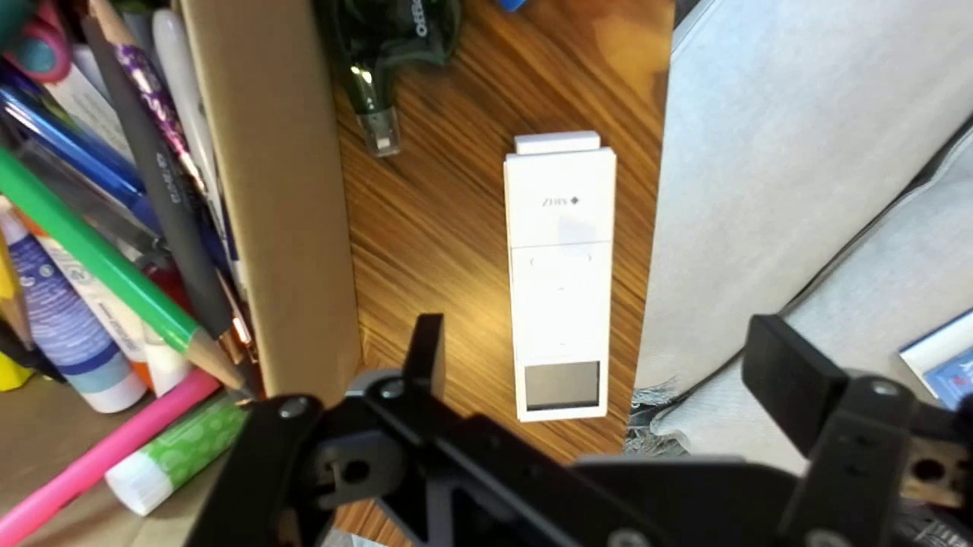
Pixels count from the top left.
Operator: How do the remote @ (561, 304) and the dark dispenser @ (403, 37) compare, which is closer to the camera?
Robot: The dark dispenser.
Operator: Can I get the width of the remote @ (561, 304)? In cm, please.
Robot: 4.3 cm.
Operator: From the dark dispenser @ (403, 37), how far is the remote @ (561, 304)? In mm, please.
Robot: 121 mm.
